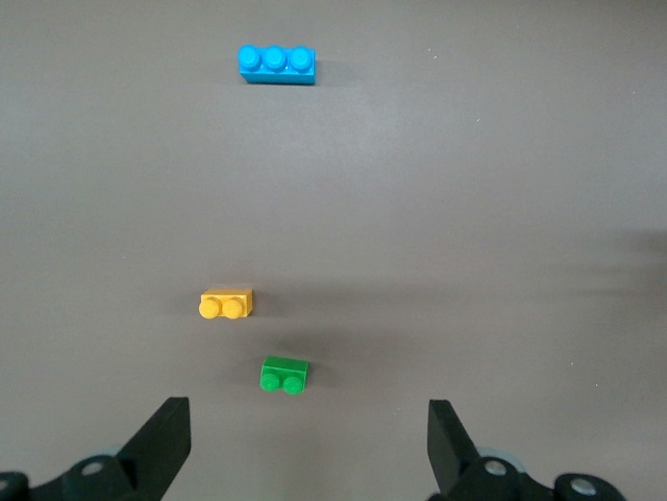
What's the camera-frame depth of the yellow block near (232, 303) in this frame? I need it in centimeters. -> 52.7 centimeters
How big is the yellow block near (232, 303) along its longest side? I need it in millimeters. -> 66 millimeters
